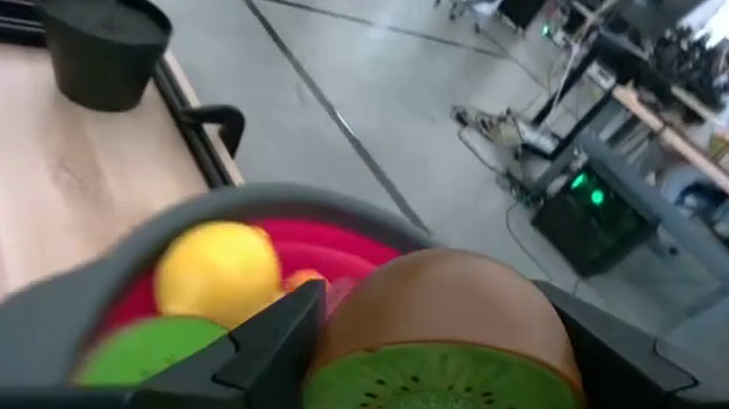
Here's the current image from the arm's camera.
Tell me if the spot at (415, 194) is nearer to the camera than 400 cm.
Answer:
yes
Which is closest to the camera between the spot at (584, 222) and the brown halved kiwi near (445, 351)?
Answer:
brown halved kiwi near (445, 351)
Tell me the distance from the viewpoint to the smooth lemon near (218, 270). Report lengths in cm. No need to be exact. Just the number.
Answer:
16
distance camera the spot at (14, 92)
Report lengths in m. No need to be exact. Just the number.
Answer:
0.47
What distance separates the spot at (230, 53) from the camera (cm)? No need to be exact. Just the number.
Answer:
250
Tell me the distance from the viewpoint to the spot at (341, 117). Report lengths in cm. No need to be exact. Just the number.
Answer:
253
